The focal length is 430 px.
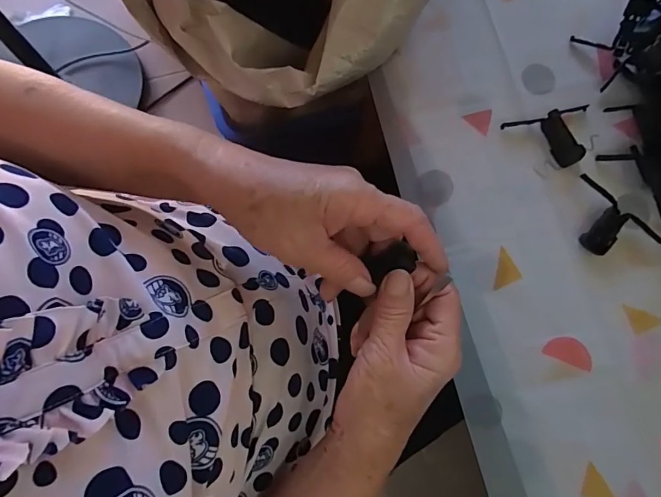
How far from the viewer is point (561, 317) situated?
339 mm

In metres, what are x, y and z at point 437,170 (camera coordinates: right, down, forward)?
(0.092, -0.066, 0.362)

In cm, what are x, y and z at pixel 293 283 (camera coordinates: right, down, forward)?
(-3.0, 2.8, 35.0)

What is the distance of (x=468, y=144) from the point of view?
0.365 metres

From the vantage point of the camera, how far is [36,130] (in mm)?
265

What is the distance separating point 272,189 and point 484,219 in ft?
0.646

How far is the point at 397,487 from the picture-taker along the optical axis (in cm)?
84.6

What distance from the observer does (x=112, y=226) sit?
0.888 ft

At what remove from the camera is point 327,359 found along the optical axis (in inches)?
14.86

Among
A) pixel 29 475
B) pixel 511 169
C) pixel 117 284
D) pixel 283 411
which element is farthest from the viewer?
pixel 511 169

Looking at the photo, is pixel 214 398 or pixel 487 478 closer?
pixel 214 398

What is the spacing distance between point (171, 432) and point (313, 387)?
126mm

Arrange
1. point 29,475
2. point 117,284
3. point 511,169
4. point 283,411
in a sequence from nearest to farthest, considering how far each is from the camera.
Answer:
point 29,475 < point 117,284 < point 283,411 < point 511,169

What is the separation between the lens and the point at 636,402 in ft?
1.069

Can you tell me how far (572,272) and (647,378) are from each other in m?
0.098

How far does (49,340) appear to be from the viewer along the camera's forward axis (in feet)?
0.651

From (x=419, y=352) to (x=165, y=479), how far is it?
15.6cm

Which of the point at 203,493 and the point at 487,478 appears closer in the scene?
the point at 203,493

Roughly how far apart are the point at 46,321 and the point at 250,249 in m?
0.155

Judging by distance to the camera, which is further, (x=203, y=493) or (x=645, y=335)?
(x=645, y=335)

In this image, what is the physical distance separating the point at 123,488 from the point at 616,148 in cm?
43.6

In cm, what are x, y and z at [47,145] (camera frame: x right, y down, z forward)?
(-17.4, -6.3, 26.8)

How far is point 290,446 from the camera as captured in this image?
0.324 meters
